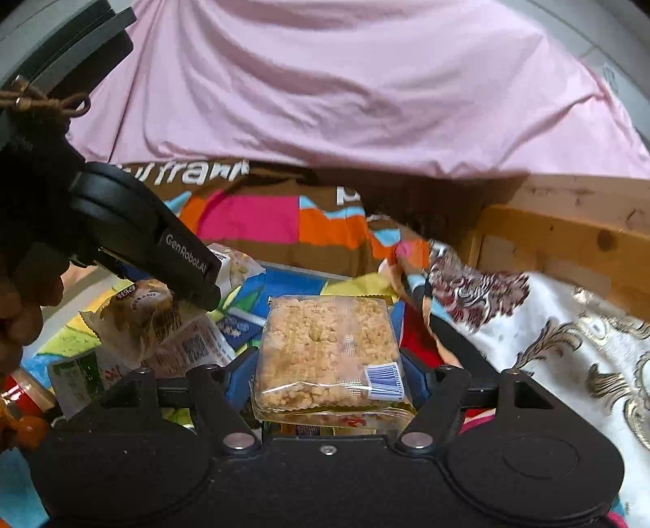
The vector from point column 179, row 272 to the white floral cloth at column 569, row 345 has a length of 266 mm.
The range from the camera to the nut bar at column 326, row 352 is 132 mm.
The distance from the camera to the white floral cloth at column 569, row 345 is 175 mm.
The nut bar at column 326, row 352 and point column 429, row 305 sit about 194 mm from each other.
Measured in 3D, the distance from point column 497, row 473 to point column 314, row 111 is 585 mm.
Point column 569, row 371 is at a depth of 164 mm.
